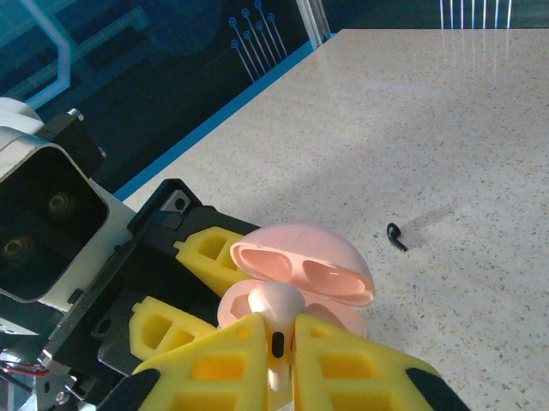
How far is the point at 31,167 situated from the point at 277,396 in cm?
9.3

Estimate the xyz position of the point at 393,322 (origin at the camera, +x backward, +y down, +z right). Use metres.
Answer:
(-0.295, 0.100, 0.104)

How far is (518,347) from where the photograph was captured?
0.808ft

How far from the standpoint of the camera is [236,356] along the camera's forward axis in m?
0.070

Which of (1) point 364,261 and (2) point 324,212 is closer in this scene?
(1) point 364,261

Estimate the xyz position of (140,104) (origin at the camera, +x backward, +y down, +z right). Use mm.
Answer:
(-683, -213, -277)

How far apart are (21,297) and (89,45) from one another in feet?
2.099

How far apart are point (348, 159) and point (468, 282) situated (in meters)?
0.229

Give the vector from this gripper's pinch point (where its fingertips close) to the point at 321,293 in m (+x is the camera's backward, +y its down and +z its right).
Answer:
(-0.011, -0.008, 0.013)

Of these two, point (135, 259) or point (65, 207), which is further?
point (135, 259)

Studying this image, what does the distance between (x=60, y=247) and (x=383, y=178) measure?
0.370 m

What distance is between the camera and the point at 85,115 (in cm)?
63.3

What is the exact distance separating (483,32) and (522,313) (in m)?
0.485

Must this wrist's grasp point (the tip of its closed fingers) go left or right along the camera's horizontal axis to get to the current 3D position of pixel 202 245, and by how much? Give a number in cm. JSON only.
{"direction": "left", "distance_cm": 3.1}

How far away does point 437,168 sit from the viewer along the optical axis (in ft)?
1.285

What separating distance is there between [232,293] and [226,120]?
63.9 centimetres

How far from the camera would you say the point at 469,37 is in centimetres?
54.6

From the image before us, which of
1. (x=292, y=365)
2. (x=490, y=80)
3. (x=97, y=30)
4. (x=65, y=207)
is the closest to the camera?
(x=292, y=365)

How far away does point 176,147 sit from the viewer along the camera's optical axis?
747 millimetres

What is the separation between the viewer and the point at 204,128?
756 mm

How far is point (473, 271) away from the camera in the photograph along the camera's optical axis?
0.970 feet

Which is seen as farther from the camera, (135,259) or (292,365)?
(135,259)

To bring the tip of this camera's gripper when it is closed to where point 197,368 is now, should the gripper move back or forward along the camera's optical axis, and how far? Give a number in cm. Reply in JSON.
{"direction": "back", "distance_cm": 2.3}

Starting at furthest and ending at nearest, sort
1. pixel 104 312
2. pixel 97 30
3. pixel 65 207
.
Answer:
pixel 97 30, pixel 104 312, pixel 65 207

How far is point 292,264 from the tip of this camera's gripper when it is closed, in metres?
0.020

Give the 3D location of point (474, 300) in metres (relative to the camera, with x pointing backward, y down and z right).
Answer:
(-0.280, 0.077, 0.167)

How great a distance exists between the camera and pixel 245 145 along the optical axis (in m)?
0.604
